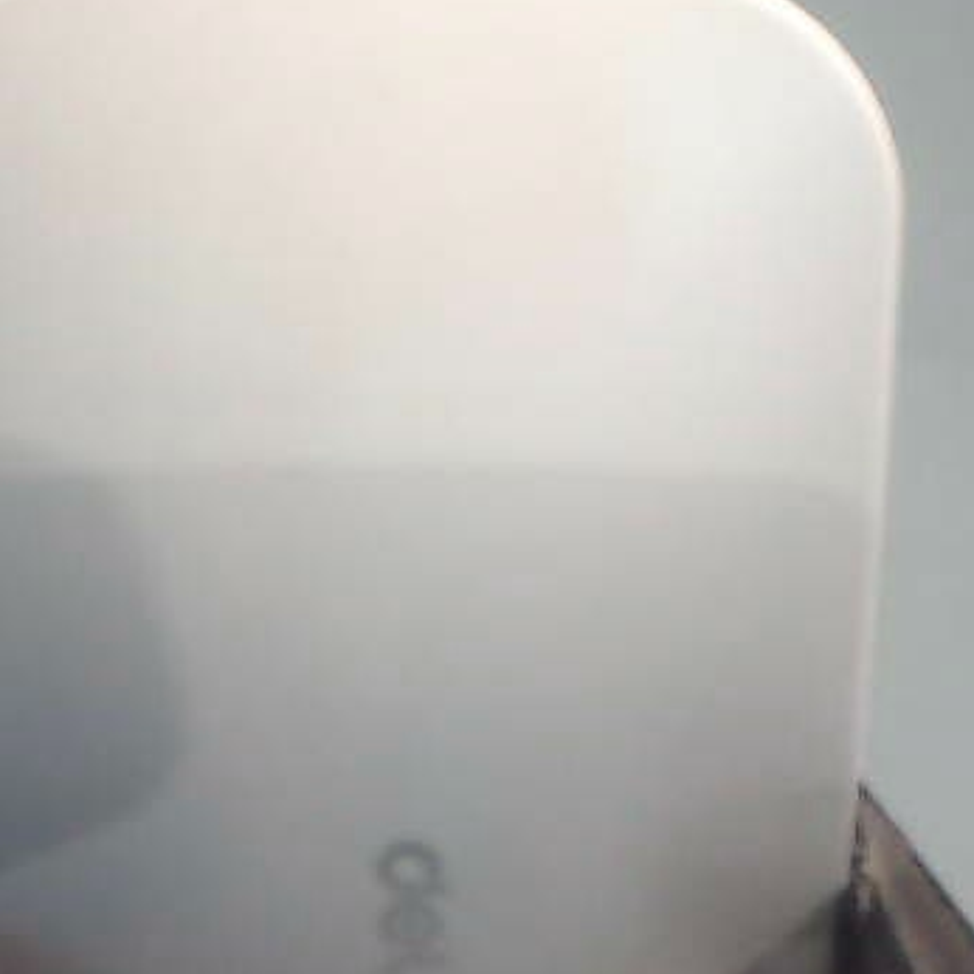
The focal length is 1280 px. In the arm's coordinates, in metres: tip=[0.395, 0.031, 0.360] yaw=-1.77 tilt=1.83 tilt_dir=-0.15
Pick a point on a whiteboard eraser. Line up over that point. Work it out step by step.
Whiteboard eraser: at (384, 468)
Spot straight below the gripper: (431, 820)
Gap right in the picture ≈ -0.008 m
Gap up in the picture ≈ -0.001 m
Picture right, in the arm's axes = (cos(yaw), sin(yaw)) = (cos(-1.77), sin(-1.77)) = (-0.198, -0.980)
Picture up, in the arm's axes = (-sin(yaw), cos(yaw)) = (0.980, -0.198)
Move = gap right × picture right + gap up × picture up = -0.008 × (-0.198, -0.980) + (-0.001) × (0.980, -0.198) = (0.001, 0.008) m
Goal = tip + move = (0.395, 0.031) + (0.001, 0.008) = (0.396, 0.039) m
Distance to move = √(0.001² + 0.008²) = 0.008 m
Lined up before moving (within 0.02 m)? 0.008 < 0.02, so yes
